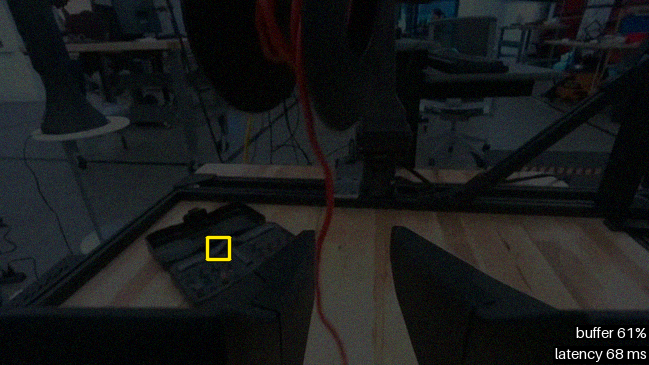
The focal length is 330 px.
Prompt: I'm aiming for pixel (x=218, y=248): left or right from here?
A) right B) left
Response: B

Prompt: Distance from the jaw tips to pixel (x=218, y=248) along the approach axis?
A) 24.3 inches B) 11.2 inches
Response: B

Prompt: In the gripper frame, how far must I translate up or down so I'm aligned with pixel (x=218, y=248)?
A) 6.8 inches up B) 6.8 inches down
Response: B

